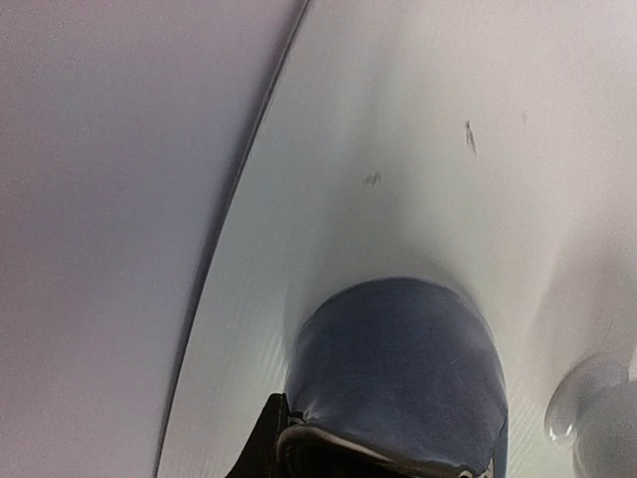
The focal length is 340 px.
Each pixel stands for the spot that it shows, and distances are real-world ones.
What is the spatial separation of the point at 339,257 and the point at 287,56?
3.82 inches

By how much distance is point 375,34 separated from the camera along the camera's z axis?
14.1 cm

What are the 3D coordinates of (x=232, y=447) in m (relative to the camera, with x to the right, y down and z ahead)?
(-0.043, 0.119, 0.161)

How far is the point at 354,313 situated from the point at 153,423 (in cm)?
13.8

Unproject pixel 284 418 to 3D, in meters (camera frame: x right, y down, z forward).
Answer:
(-0.006, 0.046, 0.076)

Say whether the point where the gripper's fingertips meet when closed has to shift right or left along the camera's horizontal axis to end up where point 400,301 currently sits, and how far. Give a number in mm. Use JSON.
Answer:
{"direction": "right", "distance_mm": 38}

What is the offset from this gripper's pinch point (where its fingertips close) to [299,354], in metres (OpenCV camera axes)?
(-0.004, 0.001, 0.052)

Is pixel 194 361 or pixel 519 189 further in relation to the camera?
pixel 194 361

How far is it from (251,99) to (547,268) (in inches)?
6.45

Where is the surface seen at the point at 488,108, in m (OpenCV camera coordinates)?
(0.084, -0.059, 0.137)

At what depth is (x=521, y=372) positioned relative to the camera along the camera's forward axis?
0.14 meters

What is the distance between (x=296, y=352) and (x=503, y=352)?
0.10m

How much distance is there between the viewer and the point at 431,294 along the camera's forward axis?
0.14 meters

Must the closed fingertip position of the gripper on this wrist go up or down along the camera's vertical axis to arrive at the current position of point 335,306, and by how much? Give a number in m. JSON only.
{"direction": "up", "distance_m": 0.021}

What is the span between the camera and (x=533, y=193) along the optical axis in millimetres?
137

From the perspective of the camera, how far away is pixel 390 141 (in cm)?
14.3

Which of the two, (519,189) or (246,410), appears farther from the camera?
(246,410)

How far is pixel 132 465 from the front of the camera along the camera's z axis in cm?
16.7

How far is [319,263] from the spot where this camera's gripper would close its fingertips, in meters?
0.07

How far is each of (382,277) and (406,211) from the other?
0.100 ft

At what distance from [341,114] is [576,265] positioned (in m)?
0.14

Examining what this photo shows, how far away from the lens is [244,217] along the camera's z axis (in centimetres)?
15.2

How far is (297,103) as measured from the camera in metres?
0.15

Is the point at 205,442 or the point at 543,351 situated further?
the point at 205,442

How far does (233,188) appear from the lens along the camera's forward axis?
152 millimetres
